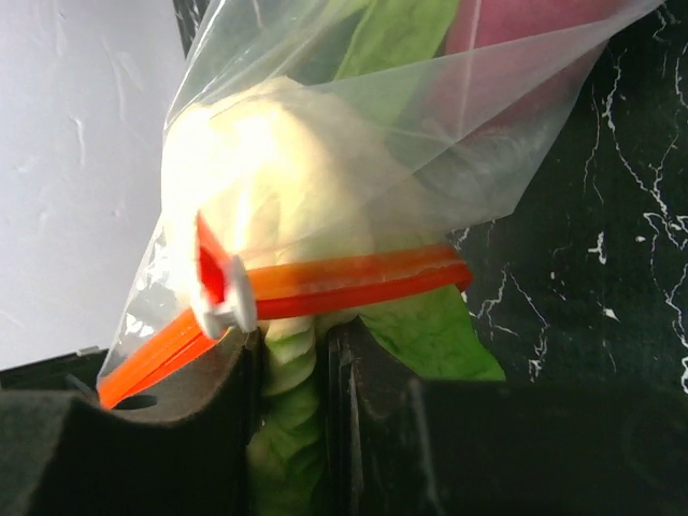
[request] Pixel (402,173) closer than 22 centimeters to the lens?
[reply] Yes
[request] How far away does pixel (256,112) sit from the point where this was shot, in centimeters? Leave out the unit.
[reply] 11.8
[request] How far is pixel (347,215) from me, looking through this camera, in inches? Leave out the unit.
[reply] 4.7
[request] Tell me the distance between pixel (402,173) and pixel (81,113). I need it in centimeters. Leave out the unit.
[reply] 56.0
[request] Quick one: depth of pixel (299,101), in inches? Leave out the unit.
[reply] 4.8
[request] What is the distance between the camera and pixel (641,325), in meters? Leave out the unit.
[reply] 0.233
